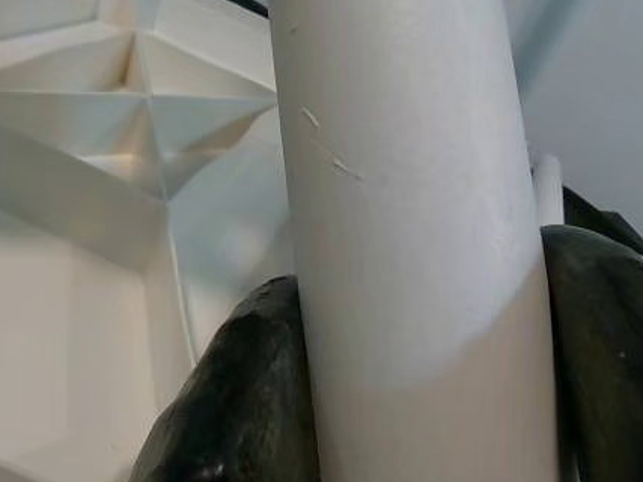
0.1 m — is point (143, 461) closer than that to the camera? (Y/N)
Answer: Y.
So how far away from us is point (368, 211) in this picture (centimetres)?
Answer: Depth: 7.4 cm.
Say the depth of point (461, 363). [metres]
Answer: 0.071 m, roughly.
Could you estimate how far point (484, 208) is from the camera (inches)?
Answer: Depth: 2.9 in.
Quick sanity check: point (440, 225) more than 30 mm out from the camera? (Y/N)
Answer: Y.
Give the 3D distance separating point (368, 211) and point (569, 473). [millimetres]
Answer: Around 41 mm, point to point.
